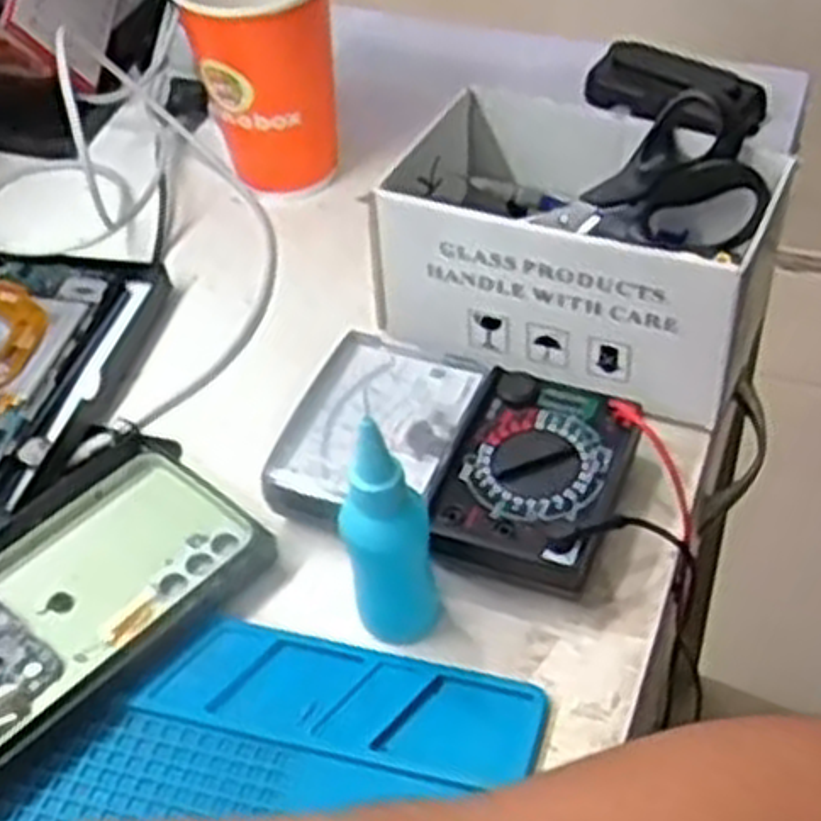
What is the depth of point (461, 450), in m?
0.54
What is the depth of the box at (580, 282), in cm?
59.9
